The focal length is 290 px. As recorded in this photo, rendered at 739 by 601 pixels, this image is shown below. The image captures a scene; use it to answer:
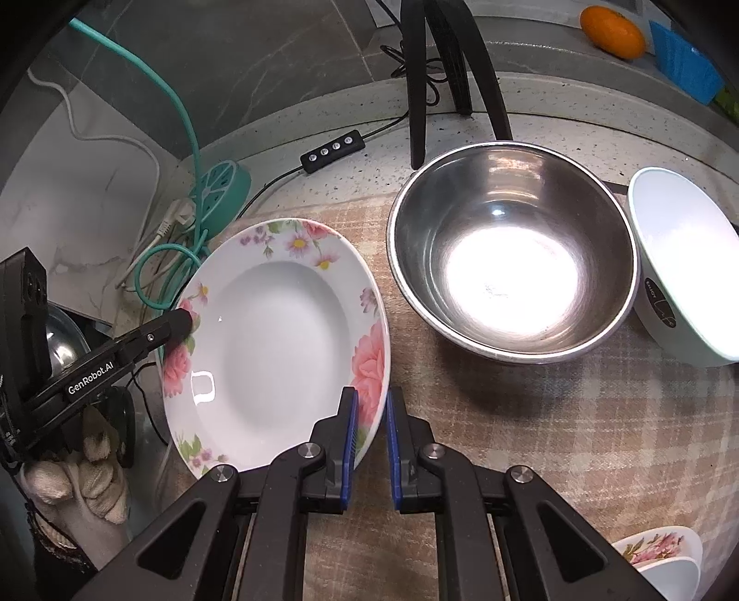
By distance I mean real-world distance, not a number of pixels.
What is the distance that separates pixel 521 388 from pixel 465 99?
0.259 meters

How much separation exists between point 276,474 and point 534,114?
0.352m

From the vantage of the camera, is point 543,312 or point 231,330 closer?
point 543,312

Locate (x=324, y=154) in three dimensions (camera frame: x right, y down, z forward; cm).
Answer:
(-4.8, -17.3, 25.8)

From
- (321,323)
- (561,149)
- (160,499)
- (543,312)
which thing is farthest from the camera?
(160,499)

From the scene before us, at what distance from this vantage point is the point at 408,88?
0.518ft

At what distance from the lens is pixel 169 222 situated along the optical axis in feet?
0.852

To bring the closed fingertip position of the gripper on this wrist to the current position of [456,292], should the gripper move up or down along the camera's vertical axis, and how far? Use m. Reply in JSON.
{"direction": "up", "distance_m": 0.050}

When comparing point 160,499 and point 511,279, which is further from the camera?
point 160,499

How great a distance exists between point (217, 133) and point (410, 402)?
0.426 m

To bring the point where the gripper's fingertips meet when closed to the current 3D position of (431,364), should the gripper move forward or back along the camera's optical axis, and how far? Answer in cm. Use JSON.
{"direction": "forward", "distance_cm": 2.0}

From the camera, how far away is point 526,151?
0.109 meters

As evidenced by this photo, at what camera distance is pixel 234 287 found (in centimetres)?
19.3

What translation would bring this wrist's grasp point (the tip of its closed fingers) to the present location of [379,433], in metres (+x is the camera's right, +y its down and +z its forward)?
(0.004, 0.026, 0.021)

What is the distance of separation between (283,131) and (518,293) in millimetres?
337

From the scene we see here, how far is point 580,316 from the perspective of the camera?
0.338 ft

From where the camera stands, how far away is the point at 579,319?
0.338 ft

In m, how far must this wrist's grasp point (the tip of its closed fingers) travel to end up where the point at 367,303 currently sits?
0.045

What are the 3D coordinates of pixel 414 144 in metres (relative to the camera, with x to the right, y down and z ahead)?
(0.037, -0.148, 0.206)

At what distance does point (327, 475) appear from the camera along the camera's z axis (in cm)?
7.1

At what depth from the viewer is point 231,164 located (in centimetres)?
30.0

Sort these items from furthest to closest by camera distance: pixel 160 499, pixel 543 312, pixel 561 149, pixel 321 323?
1. pixel 160 499
2. pixel 561 149
3. pixel 321 323
4. pixel 543 312

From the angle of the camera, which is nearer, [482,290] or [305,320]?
[482,290]

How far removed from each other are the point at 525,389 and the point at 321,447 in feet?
0.352

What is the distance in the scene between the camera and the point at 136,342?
0.441 ft

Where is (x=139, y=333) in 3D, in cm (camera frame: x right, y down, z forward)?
(-15.2, 0.8, 14.2)

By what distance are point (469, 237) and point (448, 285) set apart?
3.1 cm
